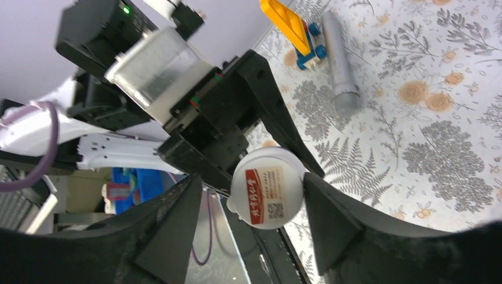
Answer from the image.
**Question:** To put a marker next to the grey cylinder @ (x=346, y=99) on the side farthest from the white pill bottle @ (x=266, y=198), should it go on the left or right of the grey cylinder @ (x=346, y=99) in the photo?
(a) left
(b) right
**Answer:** b

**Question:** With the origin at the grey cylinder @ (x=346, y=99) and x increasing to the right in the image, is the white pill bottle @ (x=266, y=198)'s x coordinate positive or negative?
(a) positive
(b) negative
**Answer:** b

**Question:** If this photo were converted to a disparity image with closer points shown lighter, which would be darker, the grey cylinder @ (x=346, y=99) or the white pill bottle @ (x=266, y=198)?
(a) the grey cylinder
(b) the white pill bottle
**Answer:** a

